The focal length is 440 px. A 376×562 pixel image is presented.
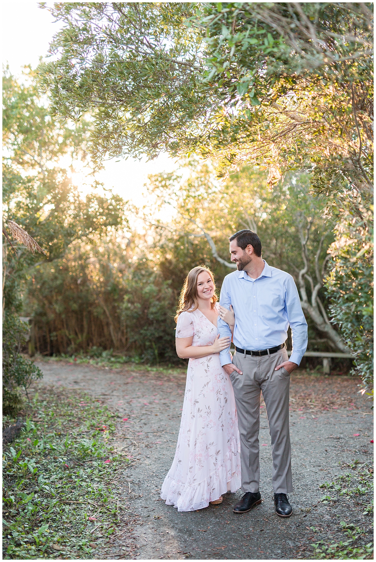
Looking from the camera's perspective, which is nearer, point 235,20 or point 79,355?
point 235,20

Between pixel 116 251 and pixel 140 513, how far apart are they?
9197 millimetres

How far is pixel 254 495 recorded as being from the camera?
336cm

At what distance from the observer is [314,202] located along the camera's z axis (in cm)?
783

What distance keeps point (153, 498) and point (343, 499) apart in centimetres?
154

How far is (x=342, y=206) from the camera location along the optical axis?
294 cm

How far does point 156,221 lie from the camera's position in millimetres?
9977

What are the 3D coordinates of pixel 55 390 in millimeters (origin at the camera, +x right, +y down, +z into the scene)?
(-2417, 1995, 7965)

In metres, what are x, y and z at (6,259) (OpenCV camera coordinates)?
(-2.28, -0.27, 5.48)

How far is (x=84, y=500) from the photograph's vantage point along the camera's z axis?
3574mm

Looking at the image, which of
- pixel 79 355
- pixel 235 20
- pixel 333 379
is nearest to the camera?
pixel 235 20

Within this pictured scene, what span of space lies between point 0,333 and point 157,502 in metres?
1.85

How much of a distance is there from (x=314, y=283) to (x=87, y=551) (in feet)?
28.2

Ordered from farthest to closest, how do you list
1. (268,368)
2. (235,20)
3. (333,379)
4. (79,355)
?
(79,355) > (333,379) > (268,368) > (235,20)

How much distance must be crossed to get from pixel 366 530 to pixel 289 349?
776 centimetres

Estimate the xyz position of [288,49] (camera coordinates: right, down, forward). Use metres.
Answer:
(0.56, -1.29, 2.43)

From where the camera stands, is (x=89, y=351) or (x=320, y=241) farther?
(x=89, y=351)

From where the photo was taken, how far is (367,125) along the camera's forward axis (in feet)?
9.79

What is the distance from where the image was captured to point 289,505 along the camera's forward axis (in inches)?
128

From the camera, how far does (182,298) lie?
3.68 metres

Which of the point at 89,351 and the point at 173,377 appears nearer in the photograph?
the point at 173,377

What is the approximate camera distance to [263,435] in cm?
544

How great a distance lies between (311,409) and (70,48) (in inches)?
227
